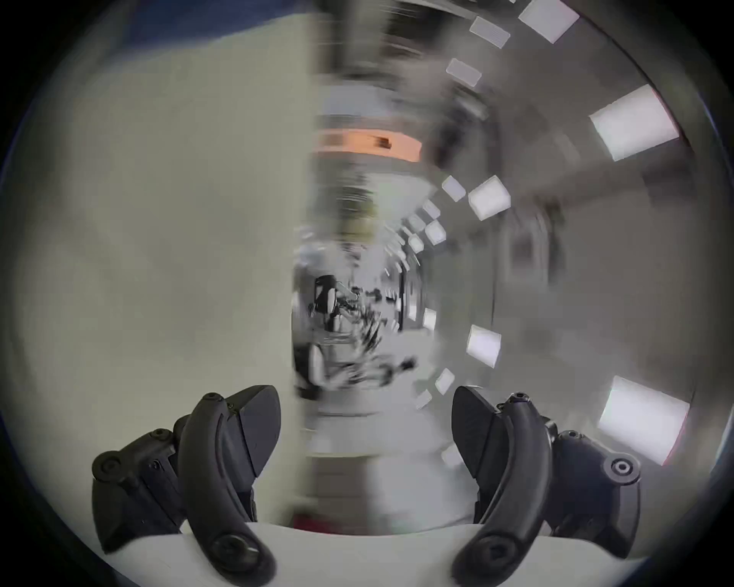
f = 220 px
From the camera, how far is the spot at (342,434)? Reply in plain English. 2.70 m, roughly.
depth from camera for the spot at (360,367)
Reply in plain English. Looks like 2.56 m.
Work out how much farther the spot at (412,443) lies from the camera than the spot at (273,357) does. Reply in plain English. Around 1.74 m, I think.
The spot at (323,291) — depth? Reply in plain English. Looks like 3.84 m.
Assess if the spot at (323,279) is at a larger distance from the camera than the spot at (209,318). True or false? True.
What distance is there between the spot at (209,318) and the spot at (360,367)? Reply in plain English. I'd say 2.37 m.
